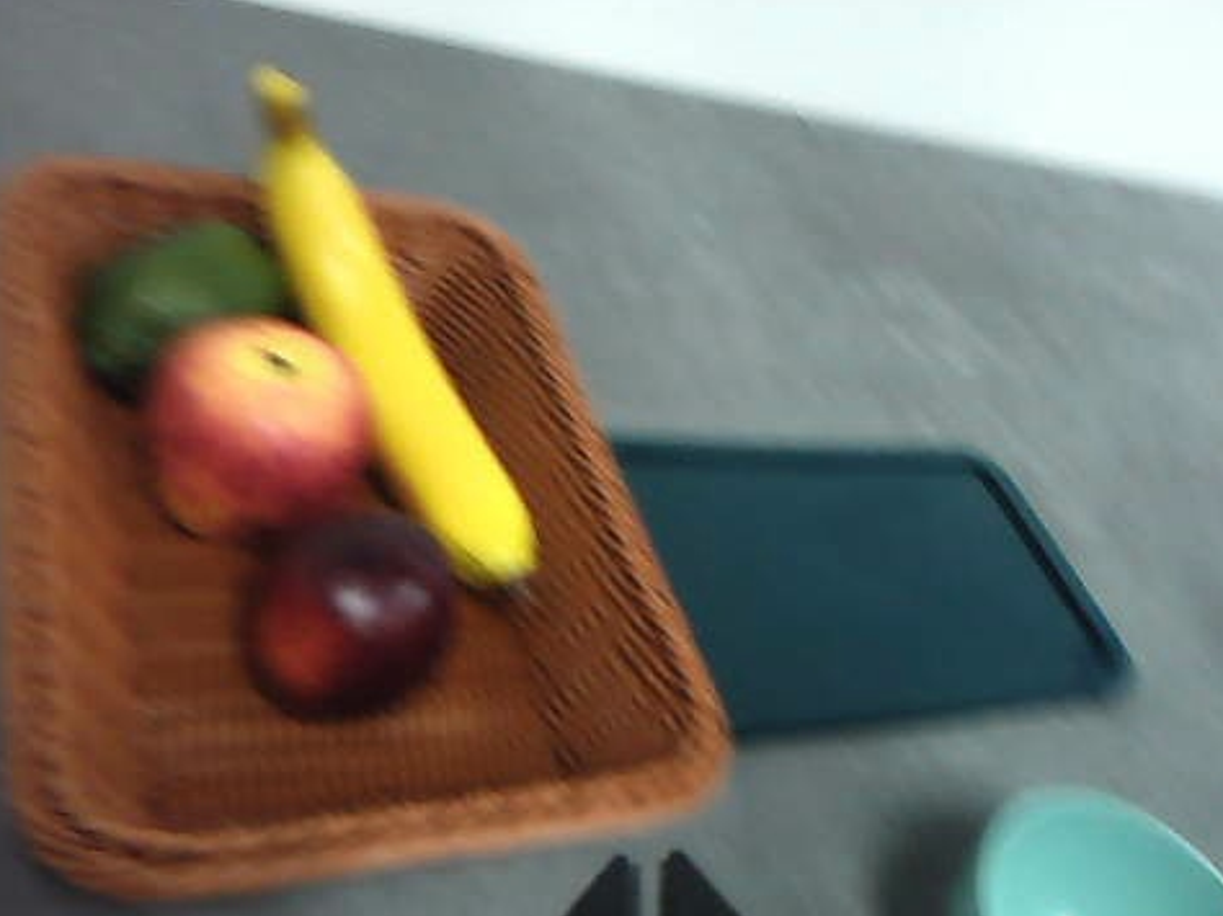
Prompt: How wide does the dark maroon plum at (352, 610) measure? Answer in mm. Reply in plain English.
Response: The span of the dark maroon plum at (352, 610) from edge to edge is 68 millimeters.

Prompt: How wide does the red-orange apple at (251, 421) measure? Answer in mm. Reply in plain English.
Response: The span of the red-orange apple at (251, 421) from edge to edge is 67 millimeters.

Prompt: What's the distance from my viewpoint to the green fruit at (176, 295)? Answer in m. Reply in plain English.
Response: The depth of the green fruit at (176, 295) is 0.396 meters.

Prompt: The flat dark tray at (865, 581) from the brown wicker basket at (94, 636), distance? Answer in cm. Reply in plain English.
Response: The brown wicker basket at (94, 636) lies at a distance from the flat dark tray at (865, 581) of about 32.6 centimeters.

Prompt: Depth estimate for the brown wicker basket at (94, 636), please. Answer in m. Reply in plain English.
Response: In this image, the depth of the brown wicker basket at (94, 636) is roughly 0.334 meters.

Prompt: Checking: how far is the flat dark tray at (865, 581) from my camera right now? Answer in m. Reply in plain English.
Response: Looking through the camera, the flat dark tray at (865, 581) is about 0.534 meters away.

